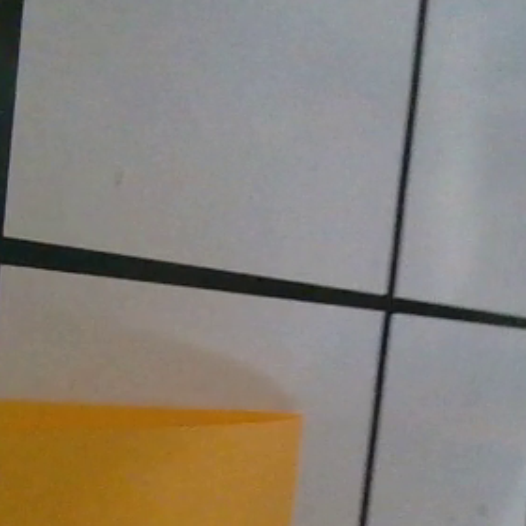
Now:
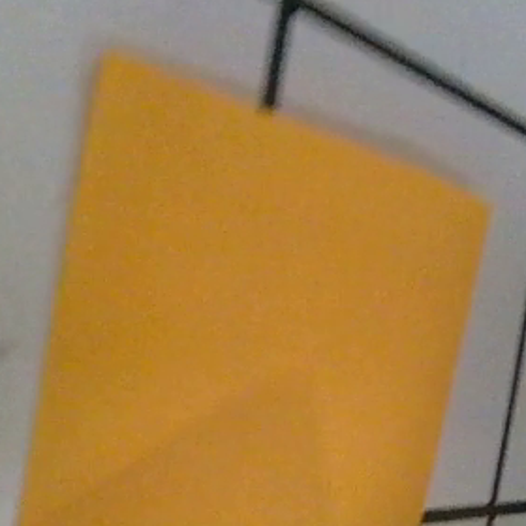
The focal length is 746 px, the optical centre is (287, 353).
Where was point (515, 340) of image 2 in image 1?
[354, 521]
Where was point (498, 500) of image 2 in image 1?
out of view
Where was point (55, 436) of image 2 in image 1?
out of view
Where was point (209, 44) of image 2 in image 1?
out of view
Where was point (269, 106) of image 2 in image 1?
out of view
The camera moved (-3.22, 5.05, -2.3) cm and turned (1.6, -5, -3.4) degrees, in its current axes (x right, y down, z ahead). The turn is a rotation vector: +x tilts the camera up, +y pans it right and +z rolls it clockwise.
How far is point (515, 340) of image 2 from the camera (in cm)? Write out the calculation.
Same point in image 1: (354, 521)
Lens distortion: small
Without the rotation = (354, 521) rotated by (-1.6, 5, 3.4) degrees = (410, 551)
Shift in y = 551 − 340 = 211 px
Pixels from centre = 551 − 353 = 198 px
Depth = (focal length × move down − pixels from centre × move ahead) ÷ shift = (746 × 5.05 − 198 × (-2.3)) ÷ 211 = (3767.3 − (-455.4)) ÷ 211 = 4222.7 ÷ 211 = 20.0 cm
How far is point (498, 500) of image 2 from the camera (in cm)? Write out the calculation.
Same point in image 1: out of view, so can't triangulate
Depth by eye ≈ 20.6 cm
